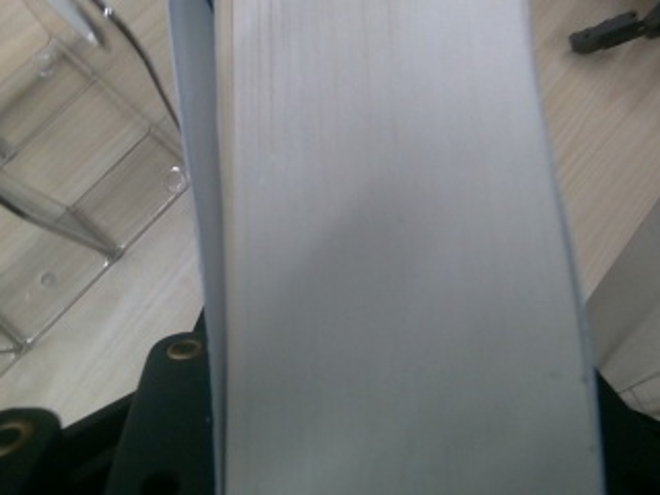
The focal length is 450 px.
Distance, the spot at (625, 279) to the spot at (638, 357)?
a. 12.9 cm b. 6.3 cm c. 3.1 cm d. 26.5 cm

b. 6.3 cm

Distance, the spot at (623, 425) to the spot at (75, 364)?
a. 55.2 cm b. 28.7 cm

b. 28.7 cm

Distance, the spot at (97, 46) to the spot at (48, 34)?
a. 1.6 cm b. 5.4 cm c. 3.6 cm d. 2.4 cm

c. 3.6 cm

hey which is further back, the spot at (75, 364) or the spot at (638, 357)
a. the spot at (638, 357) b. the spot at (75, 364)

a. the spot at (638, 357)

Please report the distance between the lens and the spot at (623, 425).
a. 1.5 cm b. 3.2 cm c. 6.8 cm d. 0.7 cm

c. 6.8 cm

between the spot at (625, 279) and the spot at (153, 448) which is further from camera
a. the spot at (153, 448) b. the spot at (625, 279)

b. the spot at (625, 279)

